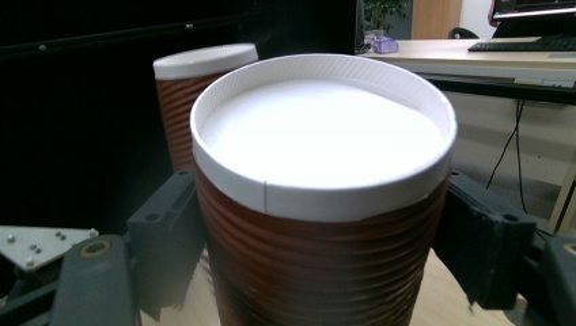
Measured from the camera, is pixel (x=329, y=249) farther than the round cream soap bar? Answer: This photo doesn't show any round cream soap bar.
Give me the range from the camera to pixel (x=544, y=197). Report lengths in metres. A rough figure will do. Tell me briefly. Answer: 1.3 m.
Which is closer: pixel (x=450, y=49), pixel (x=559, y=59)? Answer in a sentence. Answer: Pixel (x=559, y=59) sits closer.
Which one is less deep in the scene, pixel (x=501, y=37) or the keyboard? Answer in a sentence. Answer: The keyboard is nearer.
